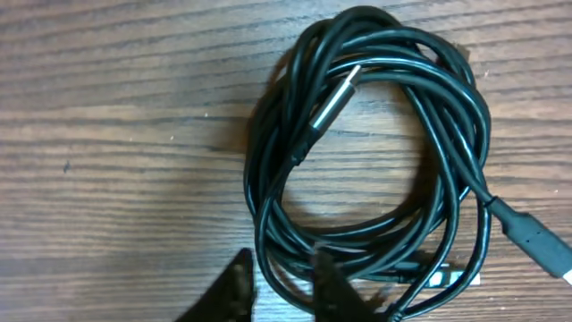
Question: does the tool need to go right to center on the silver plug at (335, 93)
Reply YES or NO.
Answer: YES

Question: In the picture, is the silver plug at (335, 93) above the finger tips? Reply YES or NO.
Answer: YES

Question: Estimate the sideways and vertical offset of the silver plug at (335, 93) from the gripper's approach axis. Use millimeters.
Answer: right by 20 mm; up by 46 mm

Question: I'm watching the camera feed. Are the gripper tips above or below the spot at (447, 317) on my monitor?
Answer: above

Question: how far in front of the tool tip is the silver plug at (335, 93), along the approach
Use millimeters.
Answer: 43 mm

